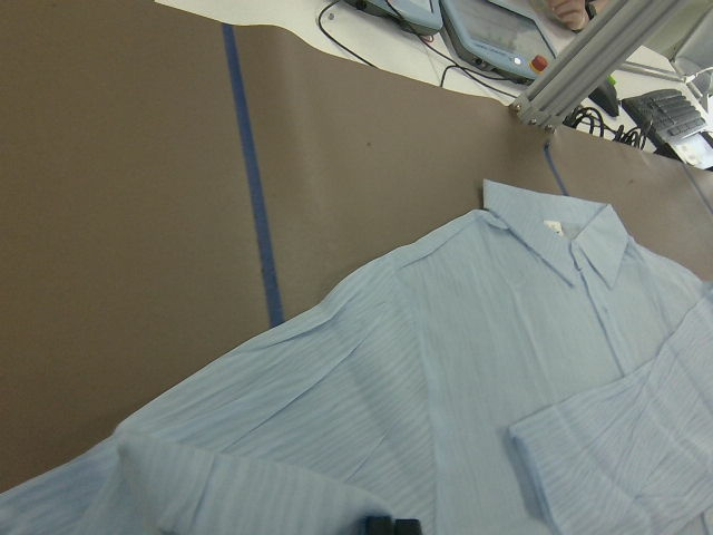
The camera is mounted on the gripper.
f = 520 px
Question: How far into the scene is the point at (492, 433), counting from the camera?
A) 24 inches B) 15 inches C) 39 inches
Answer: B

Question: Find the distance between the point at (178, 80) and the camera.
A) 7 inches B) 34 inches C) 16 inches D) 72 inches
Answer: C

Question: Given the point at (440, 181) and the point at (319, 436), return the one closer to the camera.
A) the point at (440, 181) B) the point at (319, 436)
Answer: B

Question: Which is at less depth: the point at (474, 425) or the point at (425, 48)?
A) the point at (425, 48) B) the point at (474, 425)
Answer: B

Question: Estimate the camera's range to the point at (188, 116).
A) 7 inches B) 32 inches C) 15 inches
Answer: C

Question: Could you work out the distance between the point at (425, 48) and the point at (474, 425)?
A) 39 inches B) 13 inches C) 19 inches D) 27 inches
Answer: D

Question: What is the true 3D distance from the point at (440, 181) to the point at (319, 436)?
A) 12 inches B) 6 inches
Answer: A

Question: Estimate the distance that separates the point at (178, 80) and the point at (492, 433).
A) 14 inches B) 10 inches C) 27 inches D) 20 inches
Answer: A

